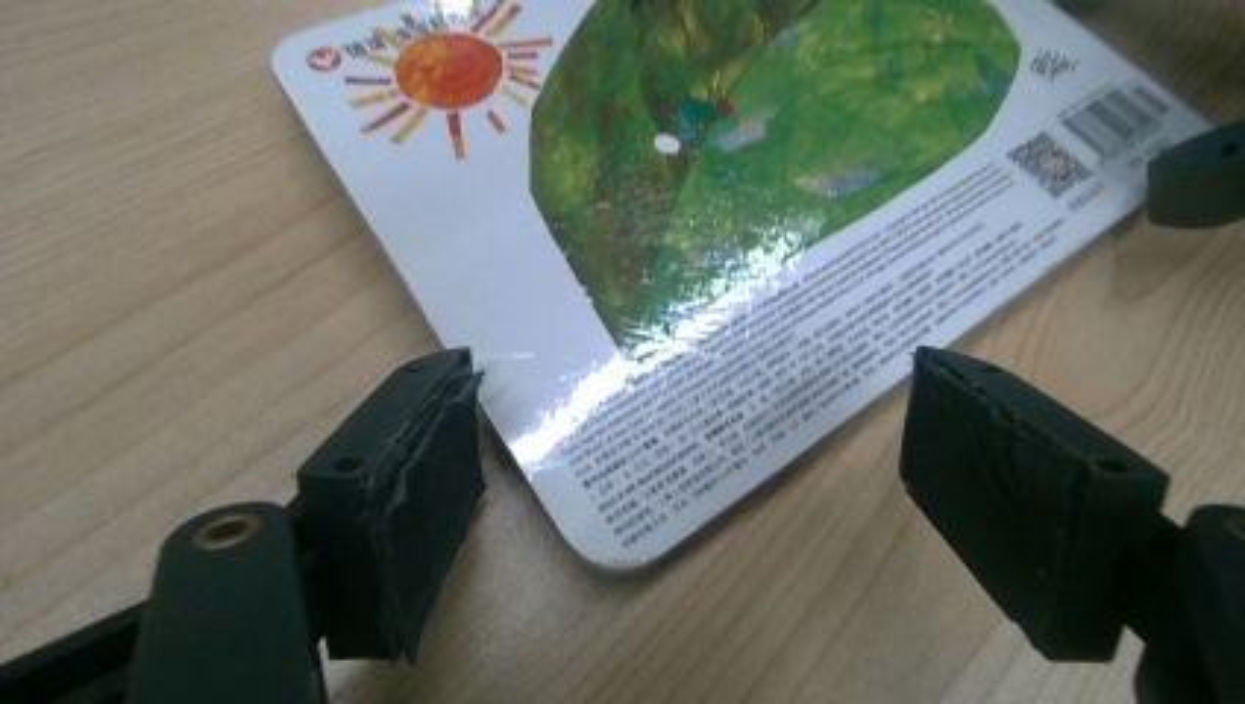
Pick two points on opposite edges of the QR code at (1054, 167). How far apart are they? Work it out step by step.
True size ≈ 1.3 cm
Opposite edges: (1028, 142), (1070, 183)
Apparent size = √((1070 - 1028)² + (183 - 142)²) = 59 px
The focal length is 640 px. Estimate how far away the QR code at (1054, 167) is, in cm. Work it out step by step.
Depth = focal length × true size / apparent size = 640 × 1.3 / 59 = 14.1 cm
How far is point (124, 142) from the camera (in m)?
0.127
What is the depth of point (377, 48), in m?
0.133
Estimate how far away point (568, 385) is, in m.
0.095
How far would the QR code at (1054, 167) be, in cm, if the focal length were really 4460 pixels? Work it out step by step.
Depth = focal length × true size / apparent size = 4460 × 1.3 / 59 = 98.3 cm
